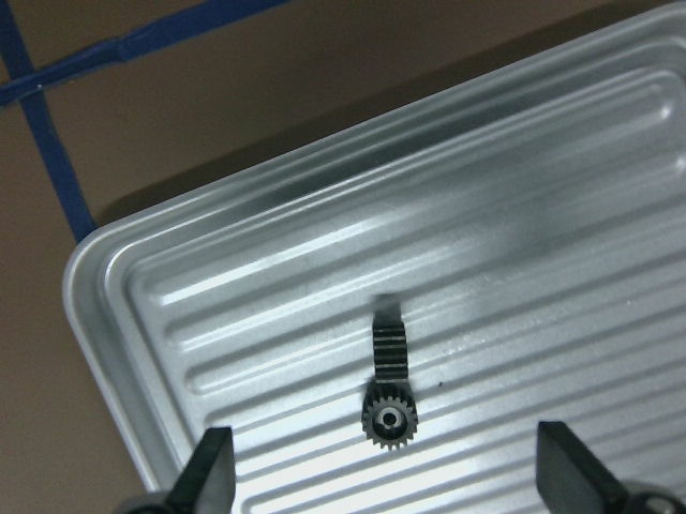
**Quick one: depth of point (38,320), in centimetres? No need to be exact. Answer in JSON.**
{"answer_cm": 20}

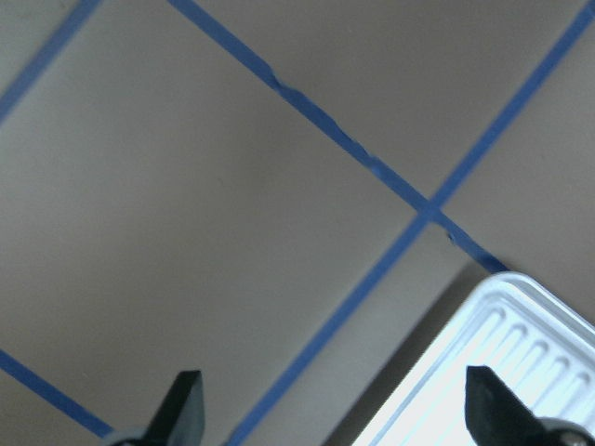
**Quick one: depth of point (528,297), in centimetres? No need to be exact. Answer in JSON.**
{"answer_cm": 28}

